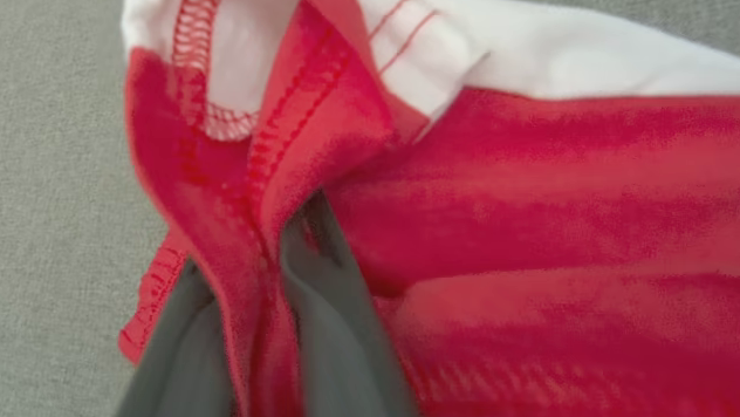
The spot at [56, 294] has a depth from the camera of 0.245 metres.
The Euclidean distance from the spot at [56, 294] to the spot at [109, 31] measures 0.137 metres.
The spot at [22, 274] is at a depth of 0.257 metres.
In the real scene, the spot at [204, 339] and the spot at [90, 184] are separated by 0.215 metres, point to point.
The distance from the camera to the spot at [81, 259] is 0.243 metres.
